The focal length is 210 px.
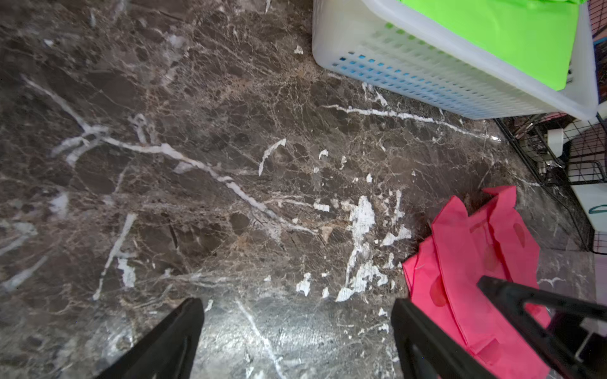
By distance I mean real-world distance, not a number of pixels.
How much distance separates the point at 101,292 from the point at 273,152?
5.97 inches

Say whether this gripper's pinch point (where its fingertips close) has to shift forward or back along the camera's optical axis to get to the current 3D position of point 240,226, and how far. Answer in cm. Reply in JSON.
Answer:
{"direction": "forward", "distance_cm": 8.1}

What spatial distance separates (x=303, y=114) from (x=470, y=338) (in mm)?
325

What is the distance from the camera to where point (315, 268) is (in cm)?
20.0

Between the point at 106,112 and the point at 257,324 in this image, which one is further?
the point at 257,324

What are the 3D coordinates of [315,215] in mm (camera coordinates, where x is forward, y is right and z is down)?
(205, 17, 25)

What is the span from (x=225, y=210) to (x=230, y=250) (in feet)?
0.099

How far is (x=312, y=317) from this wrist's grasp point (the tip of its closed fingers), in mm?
117

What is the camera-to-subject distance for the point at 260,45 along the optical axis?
0.648 ft

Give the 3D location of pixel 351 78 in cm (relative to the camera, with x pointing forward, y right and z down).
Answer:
(22.8, 5.7, -11.1)

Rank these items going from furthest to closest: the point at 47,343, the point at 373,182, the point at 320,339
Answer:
the point at 373,182 > the point at 320,339 > the point at 47,343

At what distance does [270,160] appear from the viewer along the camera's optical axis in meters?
0.192

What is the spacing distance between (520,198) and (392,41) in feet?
1.320

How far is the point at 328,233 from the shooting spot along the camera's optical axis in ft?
0.687

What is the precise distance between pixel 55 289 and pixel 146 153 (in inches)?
3.68

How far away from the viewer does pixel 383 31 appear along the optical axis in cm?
14.6

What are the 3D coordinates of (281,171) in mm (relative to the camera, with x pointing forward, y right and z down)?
(195, -15, -14)

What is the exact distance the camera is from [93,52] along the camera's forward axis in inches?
5.77

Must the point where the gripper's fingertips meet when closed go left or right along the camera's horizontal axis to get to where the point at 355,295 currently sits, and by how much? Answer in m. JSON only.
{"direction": "right", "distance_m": 0.058}

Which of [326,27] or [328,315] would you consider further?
[328,315]

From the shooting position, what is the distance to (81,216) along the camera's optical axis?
5.38 inches

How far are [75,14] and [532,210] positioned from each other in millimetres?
643

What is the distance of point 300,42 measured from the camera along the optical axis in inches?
8.47

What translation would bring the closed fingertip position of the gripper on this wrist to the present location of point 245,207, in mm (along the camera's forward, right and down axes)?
(84, -45, -36)

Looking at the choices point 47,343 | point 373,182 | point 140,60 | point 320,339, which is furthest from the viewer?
point 373,182

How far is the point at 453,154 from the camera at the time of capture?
303 millimetres
